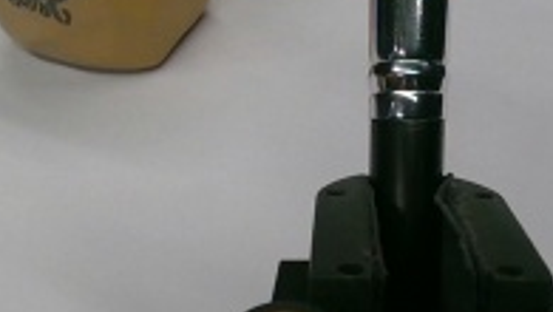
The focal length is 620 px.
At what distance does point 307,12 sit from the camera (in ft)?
0.870

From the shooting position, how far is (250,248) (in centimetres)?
18.4

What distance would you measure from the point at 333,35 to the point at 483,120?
0.244 feet

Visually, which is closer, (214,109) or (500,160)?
(500,160)

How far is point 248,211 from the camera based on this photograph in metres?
0.194

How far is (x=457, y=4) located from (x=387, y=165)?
7.73 inches

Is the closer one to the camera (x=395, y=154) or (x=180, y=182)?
(x=395, y=154)

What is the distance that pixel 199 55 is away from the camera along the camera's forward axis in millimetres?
253

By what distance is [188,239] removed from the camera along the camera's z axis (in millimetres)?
189

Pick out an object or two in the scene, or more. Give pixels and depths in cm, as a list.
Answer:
- black-handled makeup brush (404, 219): 8.3 cm

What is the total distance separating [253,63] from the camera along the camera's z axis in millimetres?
246

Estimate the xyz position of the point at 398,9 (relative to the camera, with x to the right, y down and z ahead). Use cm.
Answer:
(1.6, -1.9, 8.2)

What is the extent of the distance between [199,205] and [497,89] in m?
0.114

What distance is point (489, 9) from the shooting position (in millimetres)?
254

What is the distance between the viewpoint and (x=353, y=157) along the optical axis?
20.4cm

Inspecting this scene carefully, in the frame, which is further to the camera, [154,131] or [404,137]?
[154,131]

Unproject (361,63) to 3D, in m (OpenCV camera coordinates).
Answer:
(0.033, -0.035, 0.238)

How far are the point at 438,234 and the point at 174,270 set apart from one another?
0.374 ft
